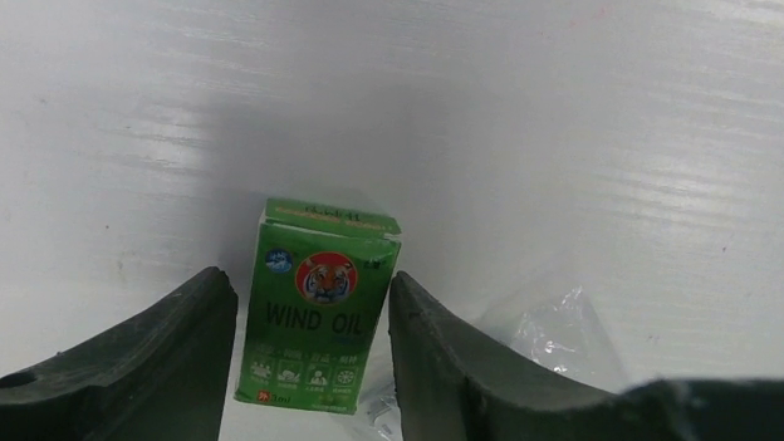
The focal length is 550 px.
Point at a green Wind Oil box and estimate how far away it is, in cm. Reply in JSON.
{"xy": [328, 249], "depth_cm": 13.3}
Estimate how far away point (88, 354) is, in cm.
8.6
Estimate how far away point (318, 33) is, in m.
0.127
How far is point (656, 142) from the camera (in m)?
0.138
